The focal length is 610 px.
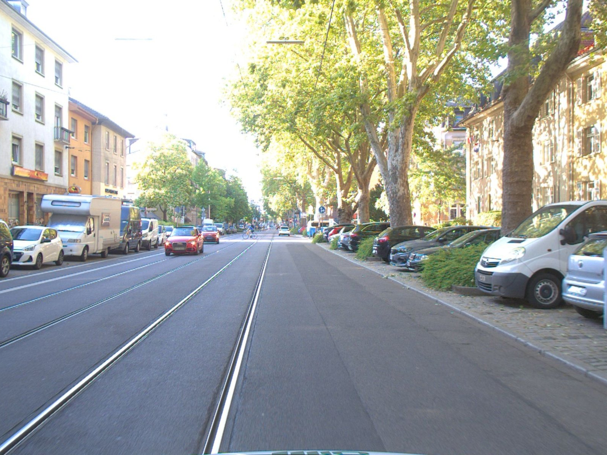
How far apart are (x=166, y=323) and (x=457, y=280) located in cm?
729

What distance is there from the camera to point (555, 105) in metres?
38.7

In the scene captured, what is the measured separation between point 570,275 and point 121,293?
9294mm

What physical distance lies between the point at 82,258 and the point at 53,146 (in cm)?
1892

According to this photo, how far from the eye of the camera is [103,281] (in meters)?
16.9

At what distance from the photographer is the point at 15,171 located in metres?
36.0

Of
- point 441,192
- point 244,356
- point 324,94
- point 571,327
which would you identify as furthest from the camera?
point 441,192

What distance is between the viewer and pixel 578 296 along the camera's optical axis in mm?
9677

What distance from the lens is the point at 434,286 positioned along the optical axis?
15.1m

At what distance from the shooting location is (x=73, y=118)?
4691cm

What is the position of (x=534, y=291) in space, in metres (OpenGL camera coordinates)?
(4.26, -1.12, -11.42)

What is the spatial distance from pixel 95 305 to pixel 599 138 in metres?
30.5

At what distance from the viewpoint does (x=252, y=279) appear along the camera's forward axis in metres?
17.4

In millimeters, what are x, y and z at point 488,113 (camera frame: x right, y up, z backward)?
(14953, 8796, -49786)

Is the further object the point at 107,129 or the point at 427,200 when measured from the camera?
the point at 427,200

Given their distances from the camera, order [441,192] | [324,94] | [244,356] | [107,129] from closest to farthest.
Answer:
[244,356] → [324,94] → [107,129] → [441,192]

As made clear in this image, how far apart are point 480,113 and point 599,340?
147 feet

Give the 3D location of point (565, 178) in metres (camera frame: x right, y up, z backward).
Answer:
(15.75, 2.85, -37.33)

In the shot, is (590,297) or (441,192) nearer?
(590,297)

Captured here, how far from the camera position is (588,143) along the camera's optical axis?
35.7 m

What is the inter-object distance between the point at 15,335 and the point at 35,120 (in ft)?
115

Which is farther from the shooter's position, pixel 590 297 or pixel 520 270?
pixel 520 270

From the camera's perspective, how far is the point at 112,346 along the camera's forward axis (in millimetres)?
7801
